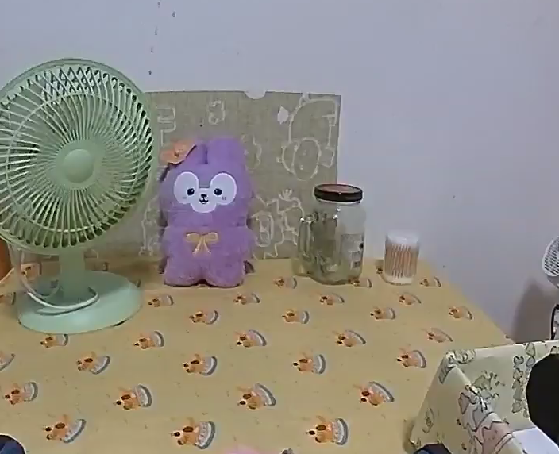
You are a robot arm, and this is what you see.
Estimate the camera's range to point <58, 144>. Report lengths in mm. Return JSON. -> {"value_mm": 459}
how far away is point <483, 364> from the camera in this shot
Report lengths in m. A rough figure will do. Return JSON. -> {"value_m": 0.35}
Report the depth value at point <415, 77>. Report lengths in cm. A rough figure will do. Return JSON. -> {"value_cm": 79}
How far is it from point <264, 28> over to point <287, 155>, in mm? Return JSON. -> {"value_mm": 213}
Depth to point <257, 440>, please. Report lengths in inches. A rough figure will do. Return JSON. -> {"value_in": 15}
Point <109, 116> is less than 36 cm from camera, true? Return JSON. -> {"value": false}
